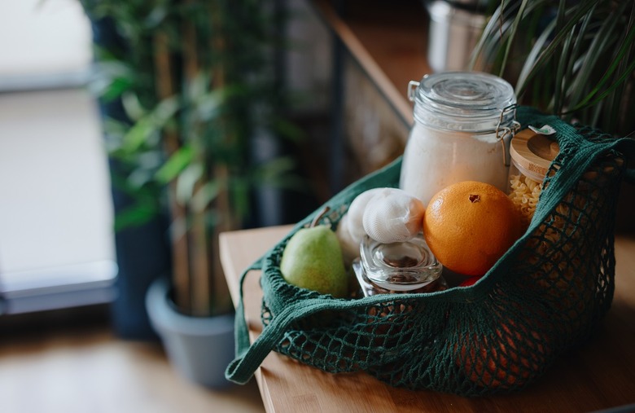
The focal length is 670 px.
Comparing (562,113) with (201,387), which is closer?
(562,113)

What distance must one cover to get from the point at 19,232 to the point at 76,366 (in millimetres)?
500

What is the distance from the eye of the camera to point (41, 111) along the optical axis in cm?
223

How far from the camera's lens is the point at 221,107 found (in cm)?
166

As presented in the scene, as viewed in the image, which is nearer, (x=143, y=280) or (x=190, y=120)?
(x=190, y=120)

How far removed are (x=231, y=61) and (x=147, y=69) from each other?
0.24 metres

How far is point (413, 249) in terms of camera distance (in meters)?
0.77

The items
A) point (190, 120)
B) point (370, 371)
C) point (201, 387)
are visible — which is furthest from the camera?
point (201, 387)

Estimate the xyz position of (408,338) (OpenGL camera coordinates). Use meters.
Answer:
(0.10, -0.14, -0.73)

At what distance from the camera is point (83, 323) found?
7.32ft

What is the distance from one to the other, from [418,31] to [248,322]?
99cm

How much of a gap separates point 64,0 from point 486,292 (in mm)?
1654

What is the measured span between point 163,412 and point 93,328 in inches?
18.8

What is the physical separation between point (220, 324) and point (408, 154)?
1.19 meters

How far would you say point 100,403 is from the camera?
1927 mm

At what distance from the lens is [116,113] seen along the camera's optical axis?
1855mm

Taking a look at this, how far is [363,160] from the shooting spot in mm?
1741

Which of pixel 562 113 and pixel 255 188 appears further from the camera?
pixel 255 188

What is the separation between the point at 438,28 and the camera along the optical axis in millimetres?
1269

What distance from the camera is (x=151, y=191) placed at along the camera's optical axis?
183 centimetres

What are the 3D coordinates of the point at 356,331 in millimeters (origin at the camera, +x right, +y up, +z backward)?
(42, -136, -722)

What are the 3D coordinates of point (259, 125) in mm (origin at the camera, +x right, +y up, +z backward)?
(-158, 219, -1813)

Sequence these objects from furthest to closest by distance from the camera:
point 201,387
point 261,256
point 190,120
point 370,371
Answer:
1. point 201,387
2. point 190,120
3. point 261,256
4. point 370,371
